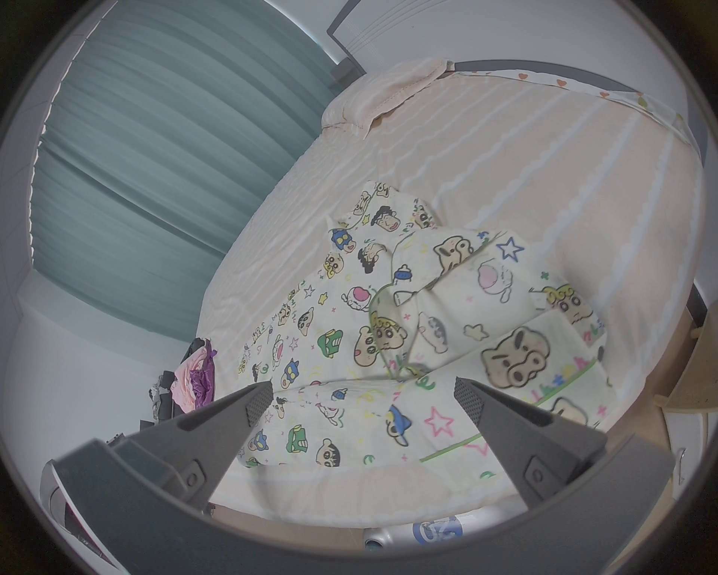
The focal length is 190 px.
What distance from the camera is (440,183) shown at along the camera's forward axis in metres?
0.258

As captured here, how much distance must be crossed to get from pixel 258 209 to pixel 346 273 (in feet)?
3.746

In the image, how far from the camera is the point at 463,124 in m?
0.280

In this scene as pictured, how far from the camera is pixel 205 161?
1.003 metres

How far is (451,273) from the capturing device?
193 mm

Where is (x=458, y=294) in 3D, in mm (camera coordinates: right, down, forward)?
(102, 7, 184)

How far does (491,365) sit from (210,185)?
1782mm

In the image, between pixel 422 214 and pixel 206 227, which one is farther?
pixel 206 227

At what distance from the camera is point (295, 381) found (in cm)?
29.5

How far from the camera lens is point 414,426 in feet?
0.455

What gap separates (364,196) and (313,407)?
0.369m

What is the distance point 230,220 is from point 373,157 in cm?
148.2

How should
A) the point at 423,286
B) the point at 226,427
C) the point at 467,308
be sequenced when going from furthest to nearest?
the point at 423,286 > the point at 467,308 > the point at 226,427

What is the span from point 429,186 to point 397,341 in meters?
0.237

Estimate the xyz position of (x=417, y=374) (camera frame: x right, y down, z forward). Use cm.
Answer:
(5.9, 8.6, 17.7)

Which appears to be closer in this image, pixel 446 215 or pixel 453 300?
pixel 453 300

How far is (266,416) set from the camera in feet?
0.979

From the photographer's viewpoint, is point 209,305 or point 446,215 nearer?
point 446,215

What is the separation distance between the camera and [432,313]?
18.8 centimetres

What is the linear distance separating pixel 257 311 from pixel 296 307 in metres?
0.197

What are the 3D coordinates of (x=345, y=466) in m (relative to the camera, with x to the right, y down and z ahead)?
(-0.015, 0.209, 0.177)

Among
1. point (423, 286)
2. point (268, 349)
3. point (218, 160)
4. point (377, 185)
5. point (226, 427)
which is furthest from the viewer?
point (218, 160)

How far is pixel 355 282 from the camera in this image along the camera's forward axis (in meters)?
0.293
